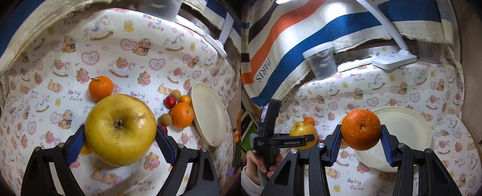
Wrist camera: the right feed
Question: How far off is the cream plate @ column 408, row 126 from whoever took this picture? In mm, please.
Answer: 230 mm

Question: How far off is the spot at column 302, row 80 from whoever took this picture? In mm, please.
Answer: 287 mm

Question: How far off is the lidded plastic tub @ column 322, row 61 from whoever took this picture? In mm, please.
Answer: 256 mm

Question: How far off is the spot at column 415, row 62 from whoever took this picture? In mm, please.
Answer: 241 mm

